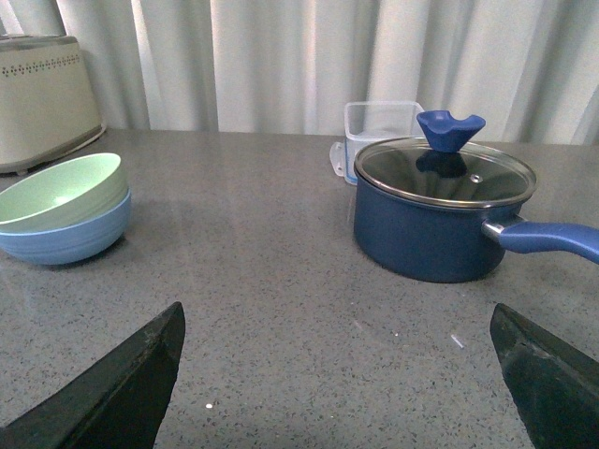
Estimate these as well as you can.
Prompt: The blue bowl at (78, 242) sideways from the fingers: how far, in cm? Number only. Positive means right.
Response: -22

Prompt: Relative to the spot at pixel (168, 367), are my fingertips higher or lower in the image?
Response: higher

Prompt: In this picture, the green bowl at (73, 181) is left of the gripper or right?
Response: left

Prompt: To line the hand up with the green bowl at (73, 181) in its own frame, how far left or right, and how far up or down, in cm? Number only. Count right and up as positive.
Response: -27, -10

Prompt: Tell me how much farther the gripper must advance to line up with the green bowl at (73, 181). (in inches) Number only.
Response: 13

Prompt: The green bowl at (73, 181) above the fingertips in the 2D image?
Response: yes

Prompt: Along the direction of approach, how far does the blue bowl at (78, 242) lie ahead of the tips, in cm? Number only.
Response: 22

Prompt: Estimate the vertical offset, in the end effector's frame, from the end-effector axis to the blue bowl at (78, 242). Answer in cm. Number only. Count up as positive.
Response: -12

